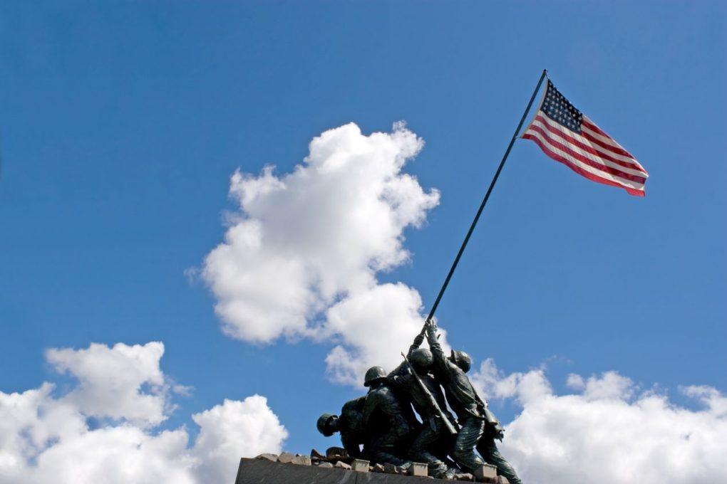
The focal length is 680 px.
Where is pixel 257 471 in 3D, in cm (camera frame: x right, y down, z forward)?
(-164, 356, 1054)

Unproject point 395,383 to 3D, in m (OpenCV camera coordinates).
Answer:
(0.63, 2.82, 13.48)

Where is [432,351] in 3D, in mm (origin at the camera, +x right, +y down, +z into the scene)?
(1414, 2226, 13836)

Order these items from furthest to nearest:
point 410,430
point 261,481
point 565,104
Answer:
point 565,104 → point 410,430 → point 261,481

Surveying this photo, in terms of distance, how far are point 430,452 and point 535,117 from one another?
7657 millimetres

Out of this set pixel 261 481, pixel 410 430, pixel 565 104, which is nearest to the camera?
pixel 261 481

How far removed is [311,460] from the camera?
37.2ft

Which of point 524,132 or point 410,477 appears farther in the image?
point 524,132

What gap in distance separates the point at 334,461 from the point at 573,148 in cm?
838

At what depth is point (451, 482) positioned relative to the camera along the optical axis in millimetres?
10625

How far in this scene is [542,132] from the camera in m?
15.0

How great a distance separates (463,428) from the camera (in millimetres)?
12727

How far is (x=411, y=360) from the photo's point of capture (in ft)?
44.7

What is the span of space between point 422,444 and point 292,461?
2.86 m

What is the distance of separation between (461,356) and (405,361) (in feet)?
3.94

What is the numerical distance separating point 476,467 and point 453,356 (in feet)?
8.27

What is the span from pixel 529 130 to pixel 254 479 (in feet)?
30.7

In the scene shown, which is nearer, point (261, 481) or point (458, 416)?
point (261, 481)

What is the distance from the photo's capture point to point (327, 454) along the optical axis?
12266 millimetres

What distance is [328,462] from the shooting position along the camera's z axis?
11.5m

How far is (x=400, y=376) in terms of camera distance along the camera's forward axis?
13.6 m

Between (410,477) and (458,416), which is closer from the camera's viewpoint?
(410,477)

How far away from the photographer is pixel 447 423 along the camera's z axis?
12664 millimetres
